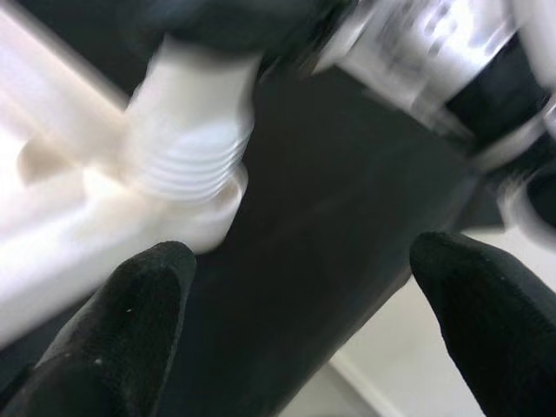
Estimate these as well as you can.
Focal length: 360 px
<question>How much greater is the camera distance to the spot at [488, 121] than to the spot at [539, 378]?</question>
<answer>My estimate is 15.0cm.</answer>
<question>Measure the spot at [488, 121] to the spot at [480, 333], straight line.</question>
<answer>Straight line: 18.0cm.</answer>
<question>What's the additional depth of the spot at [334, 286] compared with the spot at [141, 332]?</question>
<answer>My estimate is 21.5cm.</answer>
